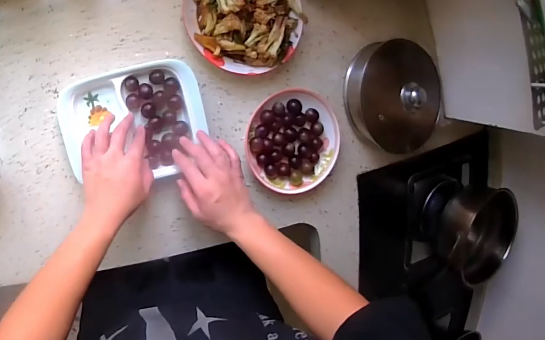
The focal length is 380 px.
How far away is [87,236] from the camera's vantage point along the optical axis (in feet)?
1.428

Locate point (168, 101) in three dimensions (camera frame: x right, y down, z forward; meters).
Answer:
(-0.166, -0.112, 0.589)

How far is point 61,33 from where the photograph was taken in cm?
51.8

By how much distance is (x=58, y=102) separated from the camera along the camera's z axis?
51.9 cm

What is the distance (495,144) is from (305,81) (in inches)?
23.68

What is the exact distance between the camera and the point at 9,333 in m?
0.306

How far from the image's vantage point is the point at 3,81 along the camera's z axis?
19.55 inches

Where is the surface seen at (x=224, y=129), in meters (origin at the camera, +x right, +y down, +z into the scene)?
(-0.082, -0.070, 0.649)

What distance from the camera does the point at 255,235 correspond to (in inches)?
21.69

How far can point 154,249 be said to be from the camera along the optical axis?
64.1 centimetres

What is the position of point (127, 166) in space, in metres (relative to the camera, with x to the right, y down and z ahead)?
(-0.198, -0.004, 0.492)

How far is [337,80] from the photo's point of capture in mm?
716

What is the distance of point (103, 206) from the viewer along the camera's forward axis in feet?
1.522
